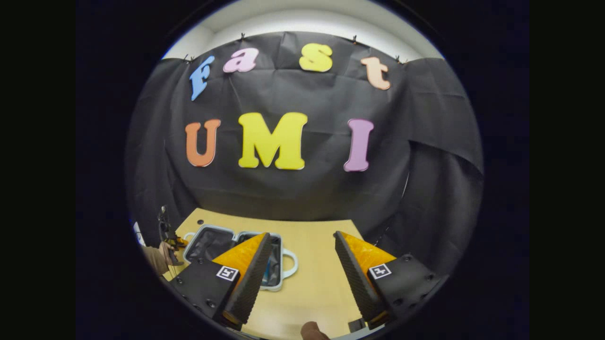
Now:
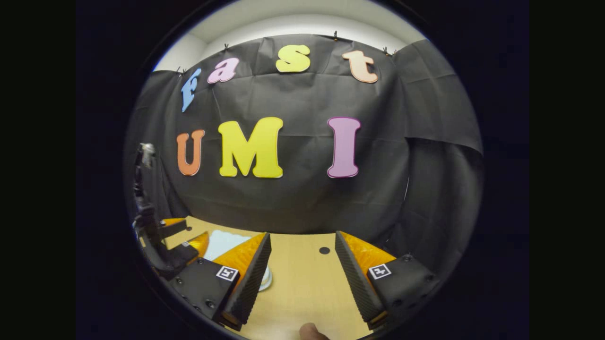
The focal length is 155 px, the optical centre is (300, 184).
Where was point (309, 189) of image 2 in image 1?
[326, 181]
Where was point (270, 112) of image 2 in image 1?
[294, 107]
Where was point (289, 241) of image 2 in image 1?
[303, 227]
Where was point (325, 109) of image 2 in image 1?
[345, 110]
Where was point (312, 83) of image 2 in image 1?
[333, 84]
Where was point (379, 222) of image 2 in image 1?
[382, 212]
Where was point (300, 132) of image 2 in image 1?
[322, 129]
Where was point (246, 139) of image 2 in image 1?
[270, 131]
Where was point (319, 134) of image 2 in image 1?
[338, 132]
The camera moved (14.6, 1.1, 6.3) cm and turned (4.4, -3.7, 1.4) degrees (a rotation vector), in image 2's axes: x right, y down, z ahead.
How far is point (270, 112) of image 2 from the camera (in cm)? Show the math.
Same point in image 1: (294, 107)
Lens distortion: too large to triangulate
Depth by eye ≈ 64.7 cm
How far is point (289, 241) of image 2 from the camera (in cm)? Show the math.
Same point in image 1: (303, 227)
Lens distortion: too large to triangulate
Depth by eye ≈ 78.4 cm
